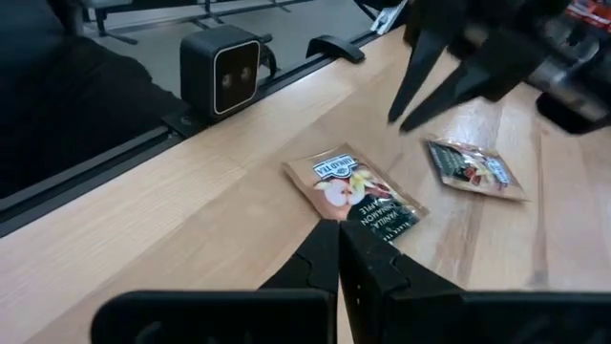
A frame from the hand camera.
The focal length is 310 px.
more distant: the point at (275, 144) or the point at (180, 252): point at (275, 144)
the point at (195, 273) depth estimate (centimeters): 14
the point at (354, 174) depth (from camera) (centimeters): 21
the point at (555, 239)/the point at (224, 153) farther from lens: point at (555, 239)
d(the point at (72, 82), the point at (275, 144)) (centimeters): 44
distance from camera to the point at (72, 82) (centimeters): 47
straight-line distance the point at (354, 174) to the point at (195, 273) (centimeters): 12
